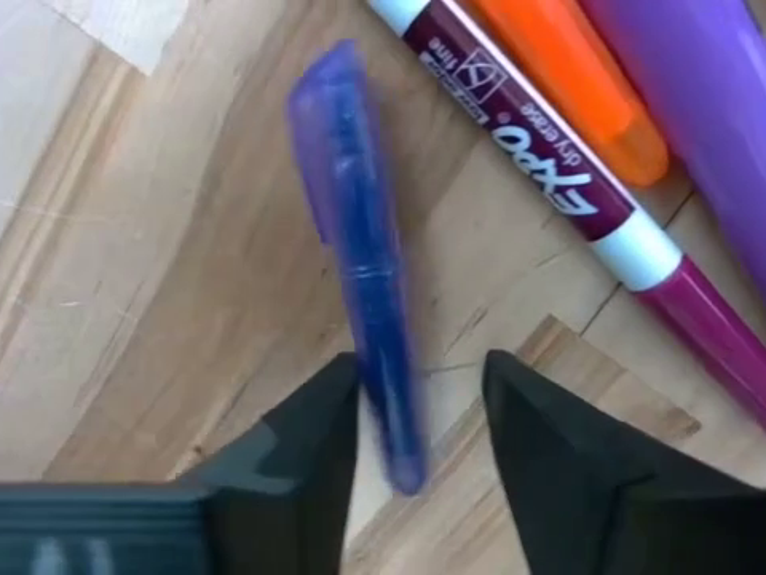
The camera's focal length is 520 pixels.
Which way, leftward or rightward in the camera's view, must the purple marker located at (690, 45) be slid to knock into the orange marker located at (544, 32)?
Leftward

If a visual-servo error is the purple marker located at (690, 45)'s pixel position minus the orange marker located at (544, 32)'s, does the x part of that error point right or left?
Right

